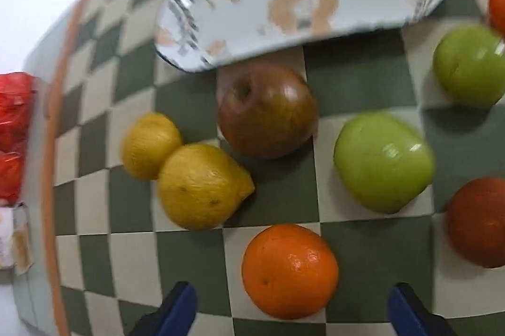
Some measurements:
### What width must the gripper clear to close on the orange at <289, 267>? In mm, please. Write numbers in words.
fifty-seven millimetres

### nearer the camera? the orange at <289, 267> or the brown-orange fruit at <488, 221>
the brown-orange fruit

